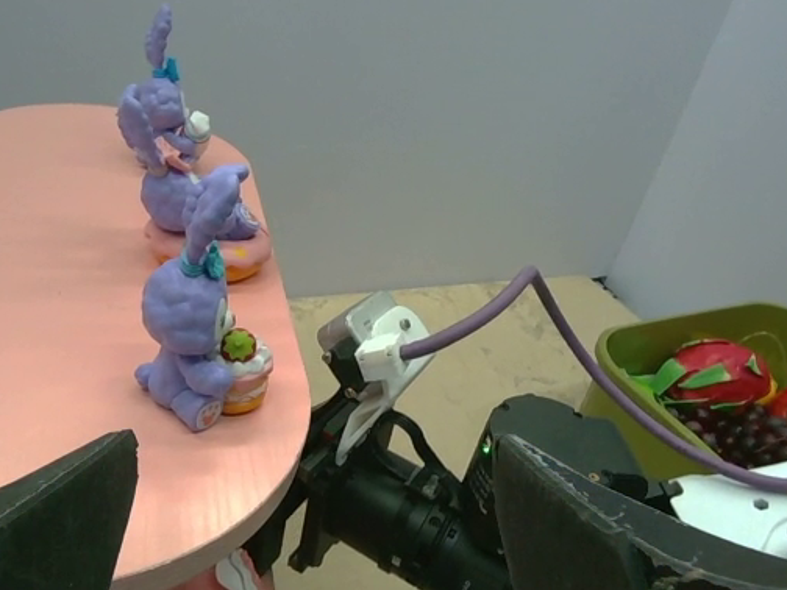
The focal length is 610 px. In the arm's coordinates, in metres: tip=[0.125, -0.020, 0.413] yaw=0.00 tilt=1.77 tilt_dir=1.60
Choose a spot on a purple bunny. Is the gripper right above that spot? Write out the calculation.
Purple bunny: at (188, 317)
Where the gripper would land: (292, 575)
Gap right in the image ~ -0.041 m
Gap up in the image ~ 0.057 m
Image right, in the arm's axes = (cos(yaw), sin(yaw)) = (cos(0.00), sin(0.00)) = (1.000, 0.000)
Image up, in the arm's axes = (-sin(yaw), cos(yaw)) = (0.000, 1.000)
Move = gap right * image right + gap up * image up = -0.041 * (1.000, 0.000) + 0.057 * (0.000, 1.000) = (-0.041, 0.057) m
Target = tip + move = (0.125, -0.020) + (-0.041, 0.057) = (0.084, 0.037) m
Length of the move = sqrt((-0.041)**2 + 0.057**2) = 0.070 m
Lined up (within 0.02 m)? 0.070 >= 0.02, so no
